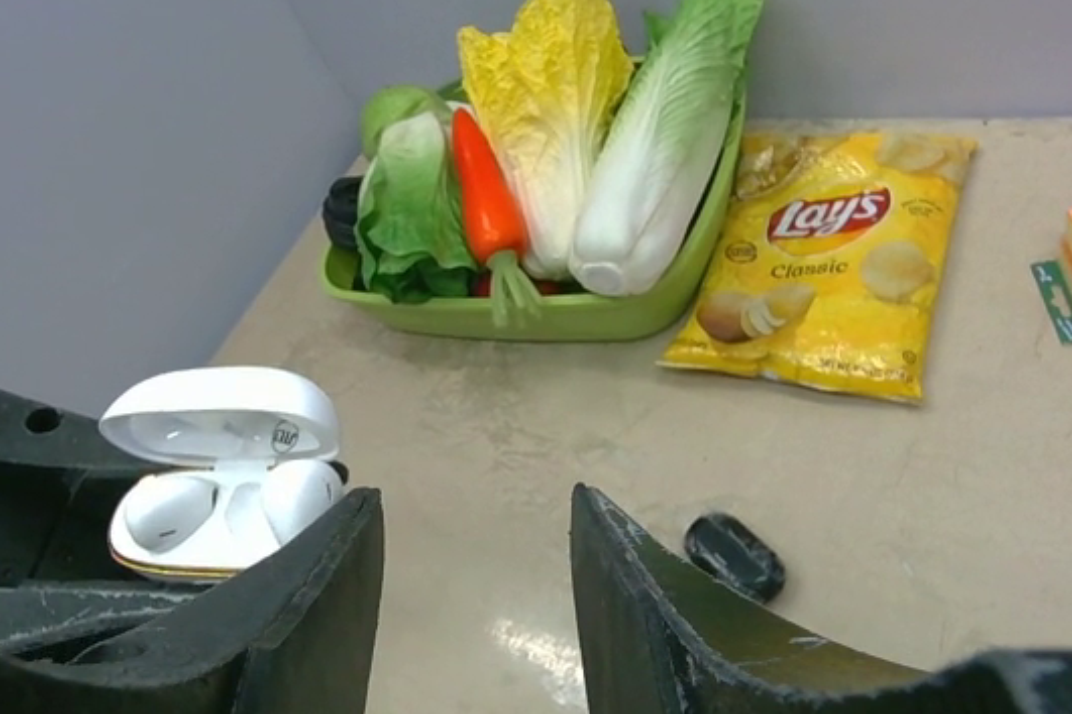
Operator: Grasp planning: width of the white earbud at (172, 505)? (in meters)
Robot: around 0.017 metres
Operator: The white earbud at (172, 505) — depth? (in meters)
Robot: around 0.156 metres
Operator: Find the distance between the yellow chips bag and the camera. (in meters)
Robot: around 0.539 metres
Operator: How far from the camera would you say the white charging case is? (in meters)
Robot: around 0.156 metres
